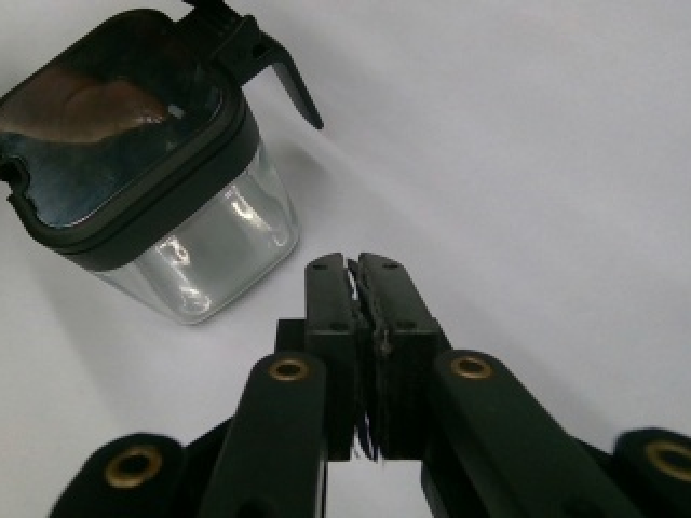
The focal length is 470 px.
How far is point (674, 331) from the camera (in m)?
0.166
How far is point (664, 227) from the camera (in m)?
0.181
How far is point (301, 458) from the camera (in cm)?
5.1
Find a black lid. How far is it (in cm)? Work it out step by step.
Position in the image: (122, 134)
Opposite edges: (21, 214), (259, 32)
Span in pixels = sqrt((259 - 21)^2 + (214 - 32)^2) = 300 px
True span: about 8.8 cm
Distance from the camera = focal length * true span / span in pixels = 470 * 8.8 / 300 = 13.8 cm
